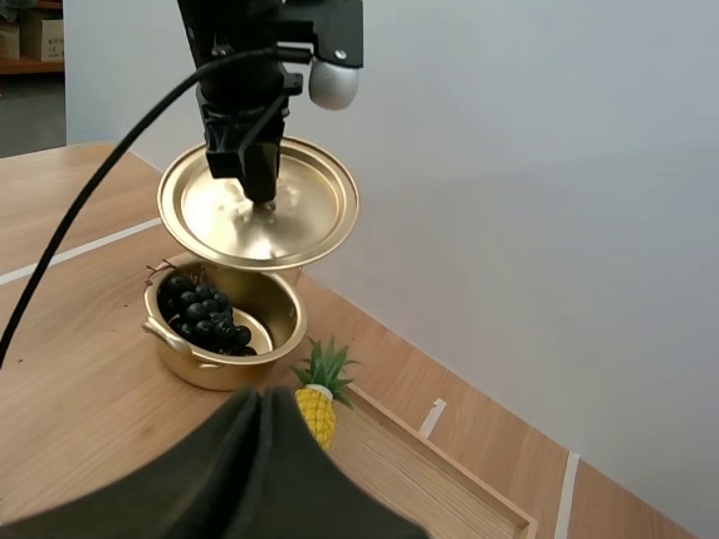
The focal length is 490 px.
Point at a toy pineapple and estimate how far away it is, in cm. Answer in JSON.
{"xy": [323, 387], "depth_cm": 46.5}
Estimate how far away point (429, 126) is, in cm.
53.2
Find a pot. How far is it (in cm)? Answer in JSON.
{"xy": [268, 305], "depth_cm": 57.2}
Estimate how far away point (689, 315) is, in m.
0.469
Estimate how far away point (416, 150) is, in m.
0.550
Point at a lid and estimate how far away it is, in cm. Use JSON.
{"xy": [289, 231], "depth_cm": 41.8}
